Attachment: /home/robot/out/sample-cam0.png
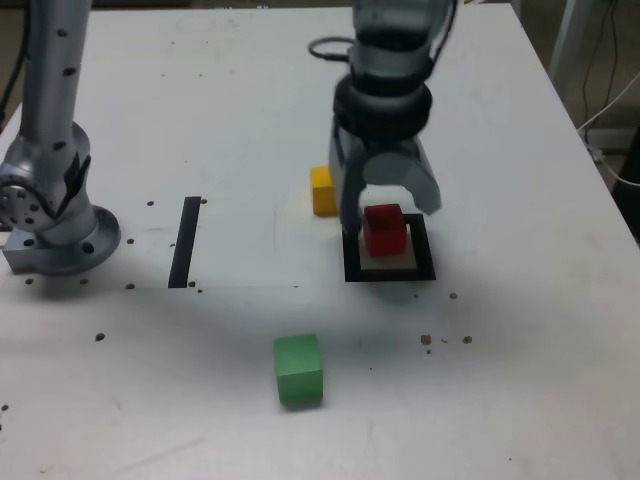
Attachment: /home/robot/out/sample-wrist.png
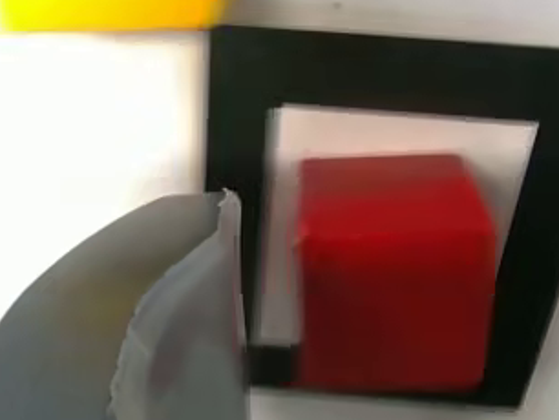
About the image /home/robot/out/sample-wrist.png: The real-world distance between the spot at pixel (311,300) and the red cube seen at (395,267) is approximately 1.9 centimetres.
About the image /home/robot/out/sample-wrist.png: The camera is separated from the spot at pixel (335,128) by 17.6 centimetres.
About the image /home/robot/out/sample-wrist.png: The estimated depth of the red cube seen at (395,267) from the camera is 14.7 centimetres.
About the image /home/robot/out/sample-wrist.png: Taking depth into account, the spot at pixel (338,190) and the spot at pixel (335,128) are 2.1 centimetres apart.
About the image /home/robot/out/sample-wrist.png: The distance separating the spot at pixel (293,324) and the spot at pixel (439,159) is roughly 6.2 centimetres.
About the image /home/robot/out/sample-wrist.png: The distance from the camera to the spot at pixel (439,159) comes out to 17.4 centimetres.
